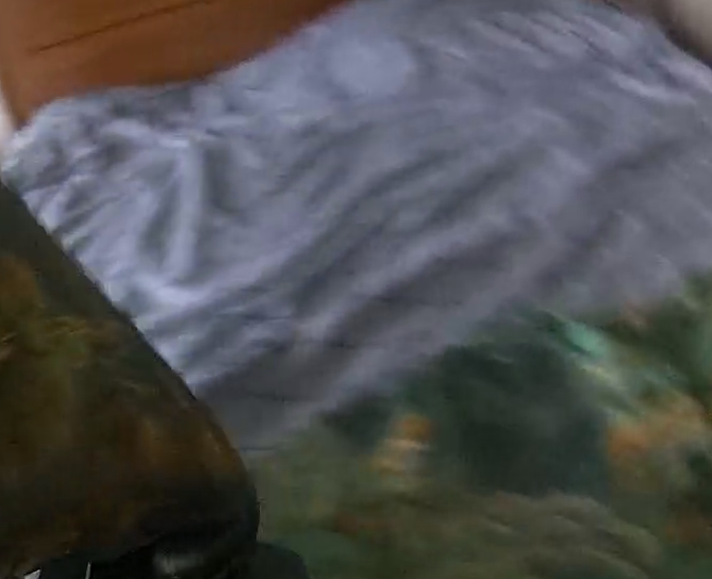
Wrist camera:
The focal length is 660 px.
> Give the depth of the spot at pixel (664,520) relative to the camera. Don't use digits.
twelve inches
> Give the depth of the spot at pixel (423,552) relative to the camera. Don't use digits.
twelve inches
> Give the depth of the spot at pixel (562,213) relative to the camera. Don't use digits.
twenty-seven inches
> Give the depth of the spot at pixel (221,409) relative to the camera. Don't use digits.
seventeen inches
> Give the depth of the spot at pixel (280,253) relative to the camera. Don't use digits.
twenty-eight inches
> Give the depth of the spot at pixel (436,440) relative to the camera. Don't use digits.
fifteen inches
